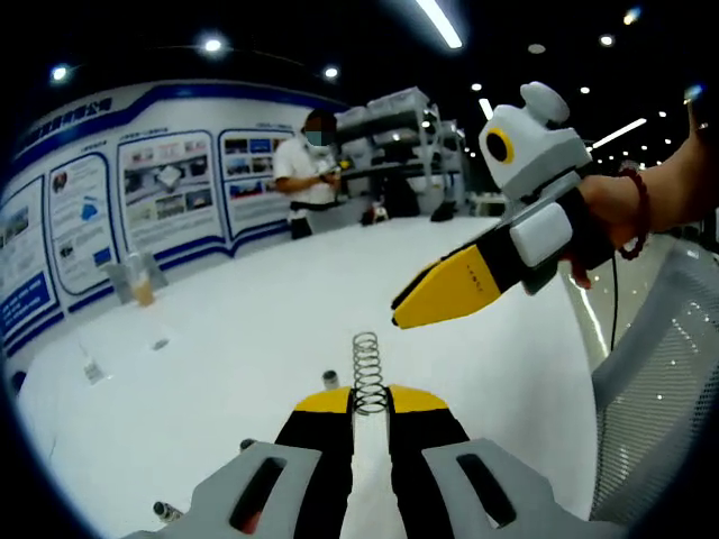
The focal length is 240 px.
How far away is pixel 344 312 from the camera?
39.1 cm

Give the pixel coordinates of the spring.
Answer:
(365, 362)

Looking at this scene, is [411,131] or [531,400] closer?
[531,400]

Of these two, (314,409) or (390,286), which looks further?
(390,286)

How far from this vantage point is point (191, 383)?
22.7cm

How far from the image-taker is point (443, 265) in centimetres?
10.9

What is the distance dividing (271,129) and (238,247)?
1.350 metres

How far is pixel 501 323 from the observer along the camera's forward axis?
289mm

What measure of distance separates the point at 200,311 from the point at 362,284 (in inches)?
15.17

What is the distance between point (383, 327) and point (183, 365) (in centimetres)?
31.2

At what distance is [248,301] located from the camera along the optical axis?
48.6 cm

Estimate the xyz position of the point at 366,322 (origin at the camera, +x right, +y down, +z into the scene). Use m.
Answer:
(0.004, 0.071, 0.351)

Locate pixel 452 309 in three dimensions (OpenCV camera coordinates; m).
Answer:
(0.042, 0.016, 0.108)

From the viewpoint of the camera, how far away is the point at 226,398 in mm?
209

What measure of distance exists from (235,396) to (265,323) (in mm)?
174

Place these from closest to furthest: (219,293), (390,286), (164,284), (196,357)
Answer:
1. (196,357)
2. (390,286)
3. (219,293)
4. (164,284)

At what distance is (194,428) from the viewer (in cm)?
15.9

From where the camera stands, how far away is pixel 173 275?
158.4 cm
